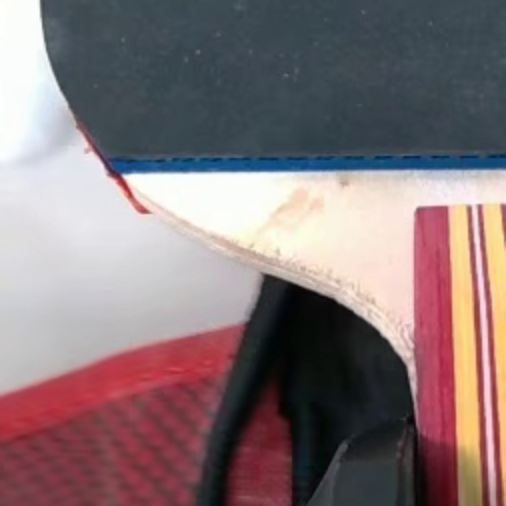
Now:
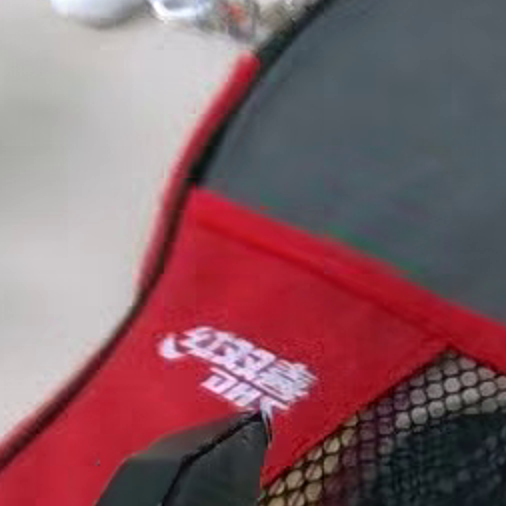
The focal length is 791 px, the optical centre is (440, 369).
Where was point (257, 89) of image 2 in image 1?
hidden
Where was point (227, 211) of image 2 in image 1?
hidden
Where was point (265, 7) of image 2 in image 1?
hidden
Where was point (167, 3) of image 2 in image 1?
hidden
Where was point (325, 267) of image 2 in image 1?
out of view
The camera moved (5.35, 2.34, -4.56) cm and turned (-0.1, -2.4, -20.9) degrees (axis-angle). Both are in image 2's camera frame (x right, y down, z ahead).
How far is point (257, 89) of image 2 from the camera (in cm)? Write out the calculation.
Same point in image 1: hidden, so can't triangulate
Estimated depth ≈ 24.4 cm
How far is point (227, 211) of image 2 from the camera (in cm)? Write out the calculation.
Same point in image 1: hidden, so can't triangulate
Estimated depth ≈ 21.2 cm
